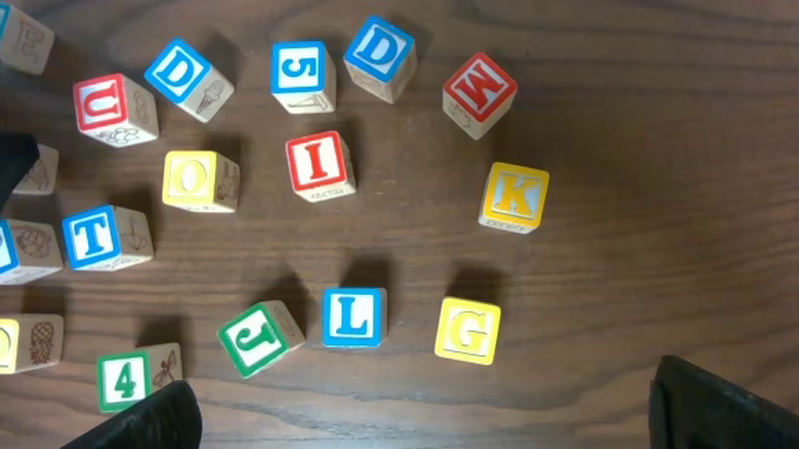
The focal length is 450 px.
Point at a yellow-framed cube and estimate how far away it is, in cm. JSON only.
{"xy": [203, 176], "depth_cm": 24.6}
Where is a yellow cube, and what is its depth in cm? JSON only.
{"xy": [469, 317], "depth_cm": 22.9}
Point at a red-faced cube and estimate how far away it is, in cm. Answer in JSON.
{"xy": [115, 103], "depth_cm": 25.3}
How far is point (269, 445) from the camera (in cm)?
26.0
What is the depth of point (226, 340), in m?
0.24
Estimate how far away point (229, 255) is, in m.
0.27
